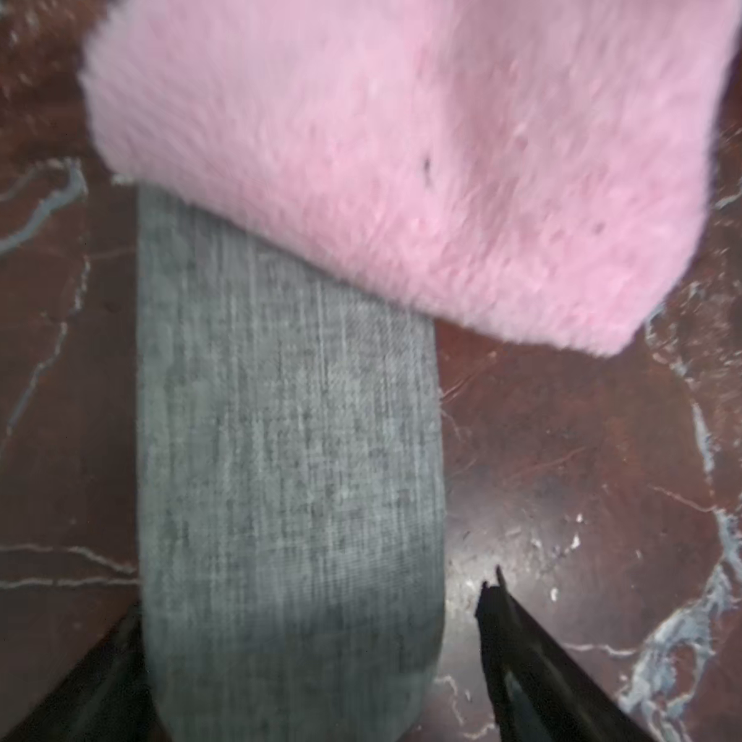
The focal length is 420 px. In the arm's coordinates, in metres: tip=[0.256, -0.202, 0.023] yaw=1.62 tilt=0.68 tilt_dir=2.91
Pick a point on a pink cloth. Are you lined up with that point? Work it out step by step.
Pink cloth: at (467, 150)
Going straight down, the gripper lands at: (324, 603)
Offset right in the image ≈ 0.015 m
Offset up in the image ≈ 0.077 m
Image right, in the arm's axes = (cos(yaw), sin(yaw)) = (cos(1.62), sin(1.62)) = (-0.049, 0.999)
Image up, in the arm's axes = (-sin(yaw), cos(yaw)) = (-0.999, -0.049)
Move = offset right × image right + offset up × image up = 0.015 × (-0.049, 0.999) + 0.077 × (-0.999, -0.049) = (-0.078, 0.011) m
Target = tip + move = (0.256, -0.202) + (-0.078, 0.011) = (0.178, -0.191) m
Distance to move = √((-0.078)² + 0.011²) = 0.079 m
Lined up (within 0.02 m)? 0.079 ≥ 0.02, so no
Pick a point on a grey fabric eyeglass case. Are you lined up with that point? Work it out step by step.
Grey fabric eyeglass case: at (294, 483)
Going straight down, the gripper lands at: (324, 603)
Offset right in the image ≈ -0.011 m
Offset up in the image ≈ 0.028 m
Image right, in the arm's axes = (cos(yaw), sin(yaw)) = (cos(1.62), sin(1.62)) = (-0.049, 0.999)
Image up, in the arm's axes = (-sin(yaw), cos(yaw)) = (-0.999, -0.049)
Move = offset right × image right + offset up × image up = -0.011 × (-0.049, 0.999) + 0.028 × (-0.999, -0.049) = (-0.027, -0.012) m
Target = tip + move = (0.256, -0.202) + (-0.027, -0.012) = (0.229, -0.214) m
Distance to move = √((-0.027)² + (-0.012)²) = 0.030 m
Lined up (within 0.02 m)? 0.030 ≥ 0.02, so no
